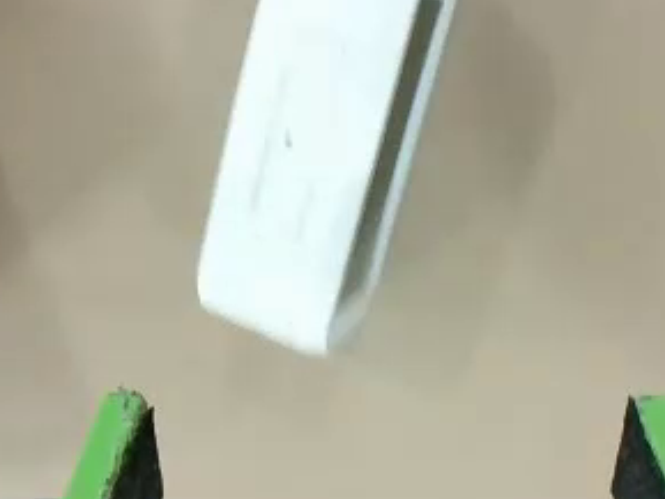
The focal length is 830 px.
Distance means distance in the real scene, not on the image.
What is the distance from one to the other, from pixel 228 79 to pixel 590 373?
0.184m

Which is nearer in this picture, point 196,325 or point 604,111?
point 604,111

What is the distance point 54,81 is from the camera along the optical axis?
347mm

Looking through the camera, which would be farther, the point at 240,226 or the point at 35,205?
the point at 35,205

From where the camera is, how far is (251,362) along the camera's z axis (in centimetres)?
35.3

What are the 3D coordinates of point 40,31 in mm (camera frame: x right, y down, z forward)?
(-129, -94, 343)

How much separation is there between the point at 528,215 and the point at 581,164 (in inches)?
1.08

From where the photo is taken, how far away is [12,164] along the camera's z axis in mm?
363

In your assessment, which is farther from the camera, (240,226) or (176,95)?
(176,95)

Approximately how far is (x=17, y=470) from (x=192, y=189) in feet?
0.622

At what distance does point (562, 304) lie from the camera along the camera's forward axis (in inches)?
12.24

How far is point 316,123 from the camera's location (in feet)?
0.802

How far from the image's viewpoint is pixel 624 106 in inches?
11.30

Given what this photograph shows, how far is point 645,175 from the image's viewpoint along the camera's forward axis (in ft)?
0.954

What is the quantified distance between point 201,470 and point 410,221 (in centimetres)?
15.5

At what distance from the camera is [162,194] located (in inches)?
13.57

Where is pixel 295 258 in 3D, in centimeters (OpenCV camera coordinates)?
(-1.1, 0.3, 25.8)

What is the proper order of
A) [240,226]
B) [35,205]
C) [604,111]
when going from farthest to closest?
[35,205], [604,111], [240,226]

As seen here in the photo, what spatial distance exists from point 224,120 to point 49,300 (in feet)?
0.409

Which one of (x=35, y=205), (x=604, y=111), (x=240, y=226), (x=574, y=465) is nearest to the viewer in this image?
(x=240, y=226)

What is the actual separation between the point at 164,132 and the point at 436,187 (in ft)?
0.375

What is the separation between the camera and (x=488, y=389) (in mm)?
327

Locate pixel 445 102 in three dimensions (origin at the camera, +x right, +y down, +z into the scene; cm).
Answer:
(4.2, -5.4, 30.4)
